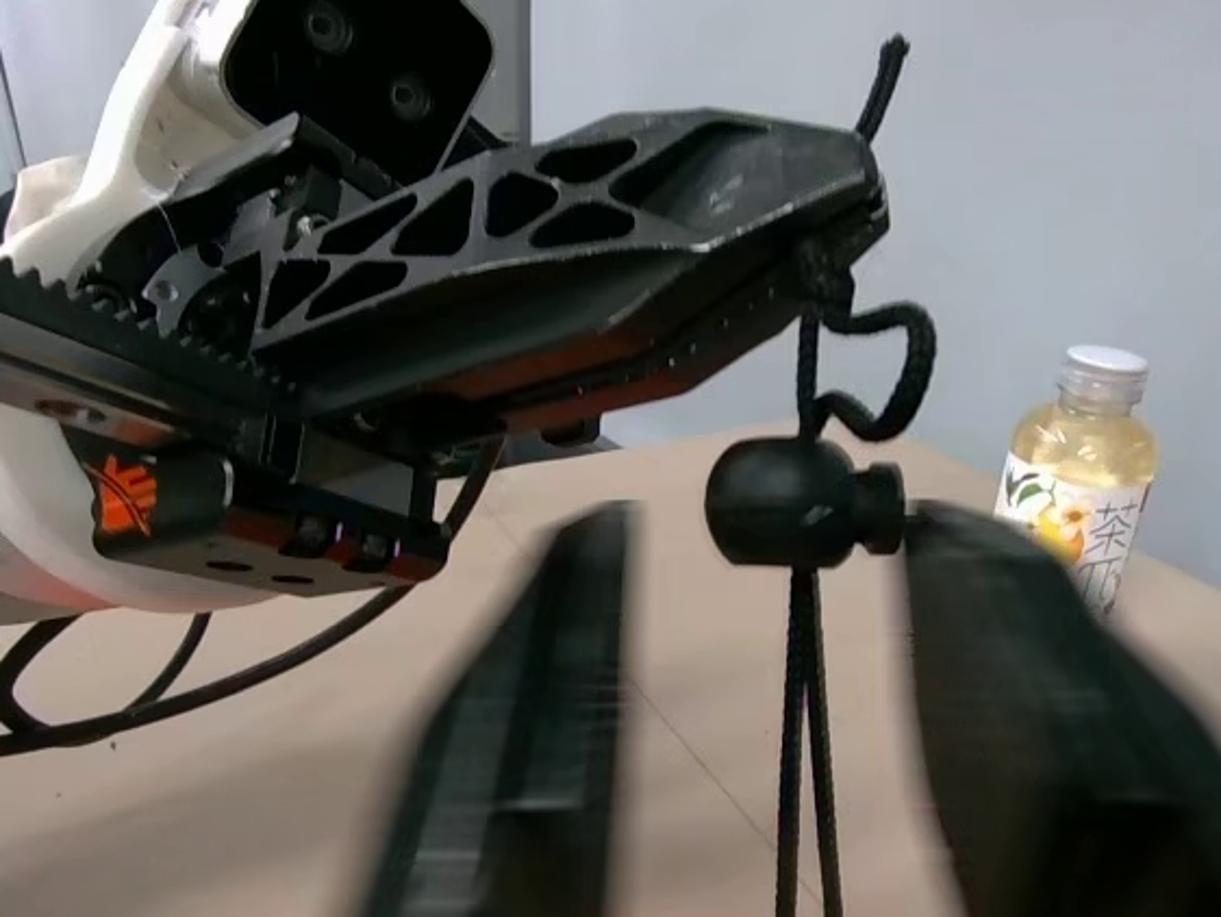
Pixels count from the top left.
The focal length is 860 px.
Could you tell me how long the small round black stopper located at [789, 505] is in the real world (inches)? approx. 0.9 inches
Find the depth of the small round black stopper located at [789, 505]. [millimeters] approx. 91 millimeters
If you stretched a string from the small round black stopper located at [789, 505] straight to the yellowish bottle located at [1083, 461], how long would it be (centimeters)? approx. 35.9 centimeters
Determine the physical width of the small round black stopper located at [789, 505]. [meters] approx. 0.014 meters
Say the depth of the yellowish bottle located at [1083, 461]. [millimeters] approx. 403 millimeters
